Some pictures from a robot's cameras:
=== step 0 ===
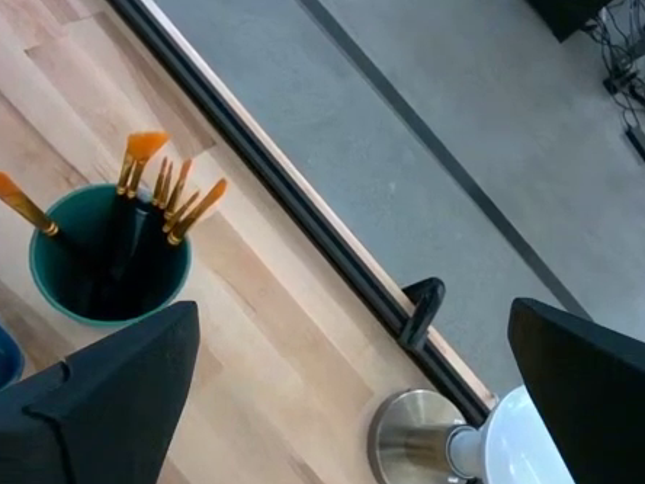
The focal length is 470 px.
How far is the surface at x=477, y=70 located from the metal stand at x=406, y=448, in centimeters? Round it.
197cm.

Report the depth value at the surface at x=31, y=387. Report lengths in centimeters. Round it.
7cm.

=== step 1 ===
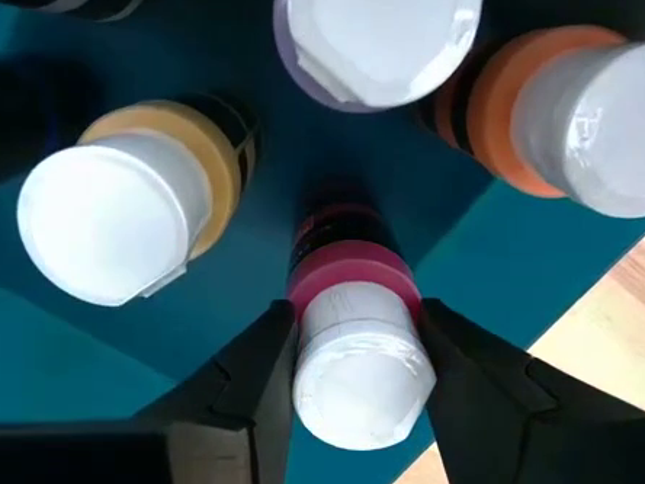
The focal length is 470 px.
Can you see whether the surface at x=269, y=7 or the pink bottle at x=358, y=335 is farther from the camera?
The surface at x=269, y=7.

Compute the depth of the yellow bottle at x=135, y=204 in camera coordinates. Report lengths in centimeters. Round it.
7cm.

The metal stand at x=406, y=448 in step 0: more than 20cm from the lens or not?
Yes.

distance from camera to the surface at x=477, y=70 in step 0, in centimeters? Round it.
205cm.

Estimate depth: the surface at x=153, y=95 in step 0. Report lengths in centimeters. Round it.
45cm.

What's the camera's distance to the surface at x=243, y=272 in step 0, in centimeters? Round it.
43cm.

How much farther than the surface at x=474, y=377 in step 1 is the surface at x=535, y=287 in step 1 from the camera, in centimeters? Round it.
6cm.

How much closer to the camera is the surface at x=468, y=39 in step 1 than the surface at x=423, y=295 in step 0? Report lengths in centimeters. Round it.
40cm.

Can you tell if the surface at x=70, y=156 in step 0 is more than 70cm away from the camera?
No.

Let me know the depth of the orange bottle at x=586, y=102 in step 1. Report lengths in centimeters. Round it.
7cm.

